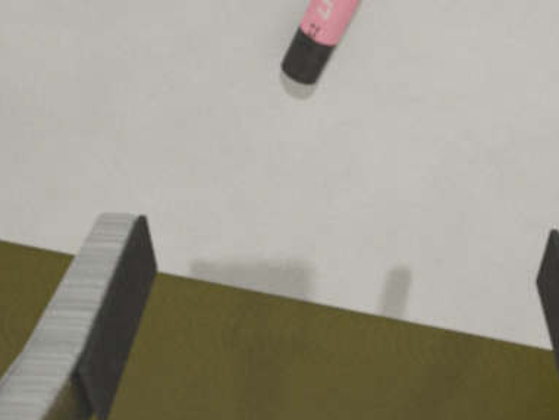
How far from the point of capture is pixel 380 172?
26.9 cm

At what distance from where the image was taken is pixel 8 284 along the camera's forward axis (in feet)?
5.98

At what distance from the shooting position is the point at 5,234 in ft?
1.03

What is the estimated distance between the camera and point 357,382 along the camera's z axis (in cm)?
197.9

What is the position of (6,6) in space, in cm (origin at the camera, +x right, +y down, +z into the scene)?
(-9.3, -7.0, 23.8)

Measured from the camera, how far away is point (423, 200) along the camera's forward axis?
0.28 metres

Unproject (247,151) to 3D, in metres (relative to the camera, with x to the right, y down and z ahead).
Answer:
(-0.012, -0.023, 0.270)

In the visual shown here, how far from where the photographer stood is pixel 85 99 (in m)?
0.26

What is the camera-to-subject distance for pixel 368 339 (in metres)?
1.85

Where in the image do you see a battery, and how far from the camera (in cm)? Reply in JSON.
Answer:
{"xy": [330, 9], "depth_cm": 21.0}

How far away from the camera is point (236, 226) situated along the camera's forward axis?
29.7 cm
